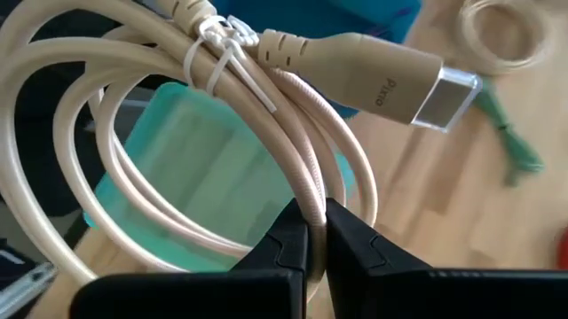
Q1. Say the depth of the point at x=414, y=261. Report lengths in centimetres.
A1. 6.1 centimetres

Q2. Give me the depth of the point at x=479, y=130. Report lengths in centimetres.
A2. 41.8 centimetres

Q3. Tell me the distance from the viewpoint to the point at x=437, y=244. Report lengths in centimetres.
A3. 37.9 centimetres

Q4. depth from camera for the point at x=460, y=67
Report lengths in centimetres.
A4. 44.2 centimetres

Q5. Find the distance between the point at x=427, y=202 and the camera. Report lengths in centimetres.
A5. 39.1 centimetres

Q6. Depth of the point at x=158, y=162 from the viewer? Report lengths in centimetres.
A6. 39.1 centimetres

